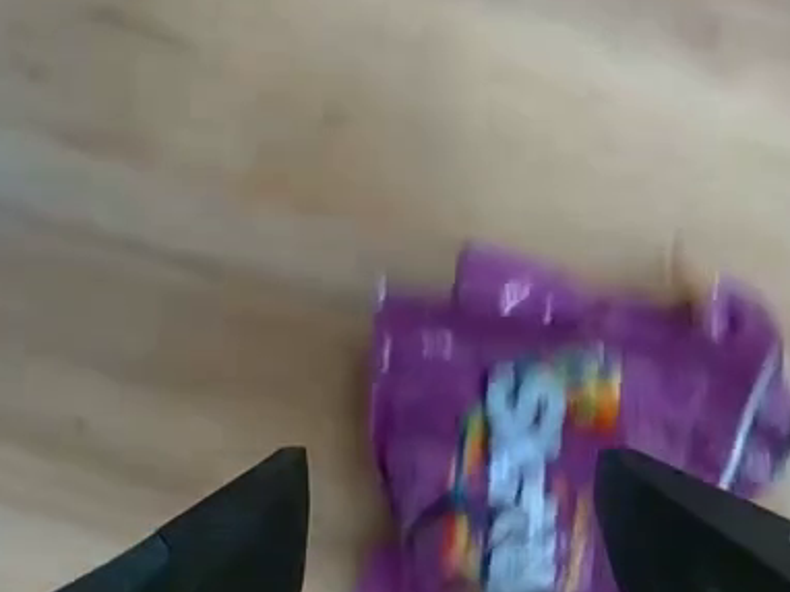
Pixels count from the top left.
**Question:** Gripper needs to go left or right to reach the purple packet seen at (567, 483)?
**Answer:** right

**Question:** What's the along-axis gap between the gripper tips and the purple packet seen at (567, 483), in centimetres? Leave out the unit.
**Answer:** 1.4

